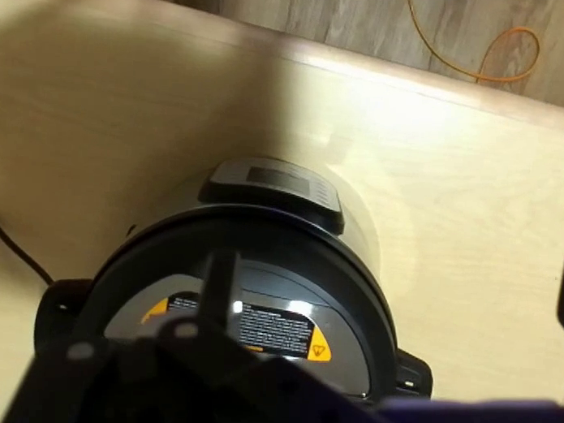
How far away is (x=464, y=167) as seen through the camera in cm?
67.1

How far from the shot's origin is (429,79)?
650 millimetres

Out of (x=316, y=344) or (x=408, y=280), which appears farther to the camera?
(x=408, y=280)

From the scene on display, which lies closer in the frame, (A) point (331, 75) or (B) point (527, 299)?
(A) point (331, 75)

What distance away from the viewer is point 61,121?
2.202 feet

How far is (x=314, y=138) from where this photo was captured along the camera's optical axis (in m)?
0.669

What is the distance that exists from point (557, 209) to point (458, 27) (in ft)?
2.765

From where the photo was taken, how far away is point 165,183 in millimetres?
689

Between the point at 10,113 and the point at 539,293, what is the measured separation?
64.6cm

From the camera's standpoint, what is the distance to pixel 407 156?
670 mm

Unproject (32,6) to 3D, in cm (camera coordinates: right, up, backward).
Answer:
(-26.3, 21.7, -63.8)

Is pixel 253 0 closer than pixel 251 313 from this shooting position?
No

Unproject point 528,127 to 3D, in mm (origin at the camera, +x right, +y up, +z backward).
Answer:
(274, 93, -657)

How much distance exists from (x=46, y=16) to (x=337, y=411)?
655 millimetres

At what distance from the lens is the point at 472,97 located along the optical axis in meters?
0.653

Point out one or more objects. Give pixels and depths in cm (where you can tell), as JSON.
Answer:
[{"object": "orange cable", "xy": [523, 75]}, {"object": "counter", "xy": [500, 248], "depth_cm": 69.5}]

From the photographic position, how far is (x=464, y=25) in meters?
1.397

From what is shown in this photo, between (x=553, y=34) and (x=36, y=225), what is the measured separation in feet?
4.049
